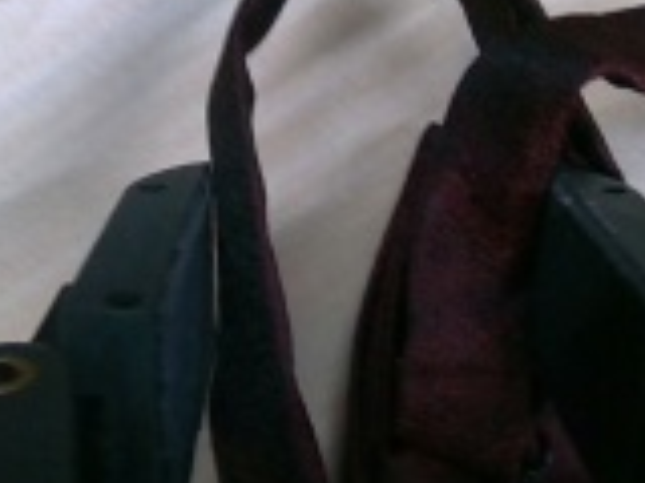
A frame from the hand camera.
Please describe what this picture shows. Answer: The picture shows a dark red and blackish length of fabric, resembling a necktie or strap, lying on a pale surface between the dark fingers of a gripper.
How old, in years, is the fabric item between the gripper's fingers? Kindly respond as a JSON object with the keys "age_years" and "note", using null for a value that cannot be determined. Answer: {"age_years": null, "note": "The age of the item cannot be determined from the photo."}
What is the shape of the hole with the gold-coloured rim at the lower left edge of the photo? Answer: Round, like a ring
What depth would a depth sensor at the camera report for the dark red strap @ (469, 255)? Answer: Approximately 10.3 cm.
